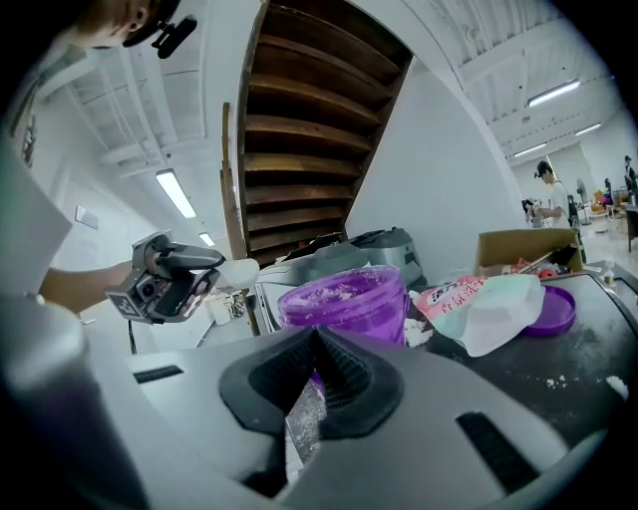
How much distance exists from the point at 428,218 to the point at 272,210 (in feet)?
4.790

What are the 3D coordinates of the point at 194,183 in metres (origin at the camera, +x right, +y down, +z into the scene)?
(-1.708, -0.934, 1.598)

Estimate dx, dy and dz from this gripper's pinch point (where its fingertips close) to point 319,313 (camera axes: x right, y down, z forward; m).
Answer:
(0.007, 0.001, 0.021)

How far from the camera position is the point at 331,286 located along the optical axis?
274 millimetres

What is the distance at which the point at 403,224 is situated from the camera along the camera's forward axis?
1.314m

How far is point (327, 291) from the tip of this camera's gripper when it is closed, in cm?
16.8

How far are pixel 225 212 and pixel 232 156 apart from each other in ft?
2.007

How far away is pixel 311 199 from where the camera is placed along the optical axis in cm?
146.8

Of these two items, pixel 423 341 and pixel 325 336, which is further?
pixel 423 341

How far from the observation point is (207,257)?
188 millimetres

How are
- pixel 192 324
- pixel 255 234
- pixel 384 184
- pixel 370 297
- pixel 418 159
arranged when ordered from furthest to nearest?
1. pixel 192 324
2. pixel 255 234
3. pixel 384 184
4. pixel 418 159
5. pixel 370 297

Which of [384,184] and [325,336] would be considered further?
[384,184]

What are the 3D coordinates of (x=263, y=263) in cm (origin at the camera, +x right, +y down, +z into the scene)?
(-65.9, 13.6, 169.7)

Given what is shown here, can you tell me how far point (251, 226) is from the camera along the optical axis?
133.7cm

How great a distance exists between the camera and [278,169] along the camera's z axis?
1.062 m

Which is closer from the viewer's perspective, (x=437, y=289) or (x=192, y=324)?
(x=437, y=289)

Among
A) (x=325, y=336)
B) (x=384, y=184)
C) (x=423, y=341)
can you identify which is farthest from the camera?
(x=384, y=184)

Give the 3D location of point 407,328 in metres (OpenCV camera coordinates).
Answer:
(0.195, 0.170, 0.286)

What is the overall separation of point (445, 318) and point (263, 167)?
1.263 meters

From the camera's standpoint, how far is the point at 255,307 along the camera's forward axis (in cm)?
78.3

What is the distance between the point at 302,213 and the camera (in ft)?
5.373

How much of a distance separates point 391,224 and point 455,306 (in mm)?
1347

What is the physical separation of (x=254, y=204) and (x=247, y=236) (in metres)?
0.342

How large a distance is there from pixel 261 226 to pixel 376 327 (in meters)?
1.443

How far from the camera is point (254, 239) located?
153.3cm

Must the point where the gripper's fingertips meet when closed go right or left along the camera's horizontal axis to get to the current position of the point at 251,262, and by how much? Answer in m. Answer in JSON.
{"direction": "left", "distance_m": 0.089}

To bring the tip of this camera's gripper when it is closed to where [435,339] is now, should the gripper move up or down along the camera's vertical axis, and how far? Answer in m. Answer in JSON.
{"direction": "down", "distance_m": 0.110}
